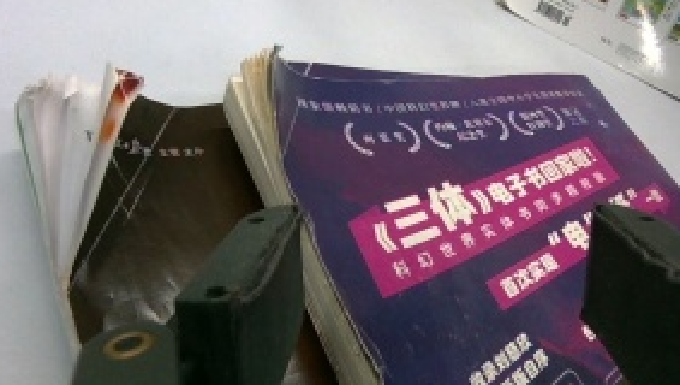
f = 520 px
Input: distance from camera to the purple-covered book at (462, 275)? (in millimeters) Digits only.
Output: 149
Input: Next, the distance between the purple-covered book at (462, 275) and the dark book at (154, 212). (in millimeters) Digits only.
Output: 88
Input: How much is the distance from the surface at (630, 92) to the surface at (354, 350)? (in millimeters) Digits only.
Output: 265
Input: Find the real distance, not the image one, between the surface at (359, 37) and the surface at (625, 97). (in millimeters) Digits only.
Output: 167
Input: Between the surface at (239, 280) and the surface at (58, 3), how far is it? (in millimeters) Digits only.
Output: 178
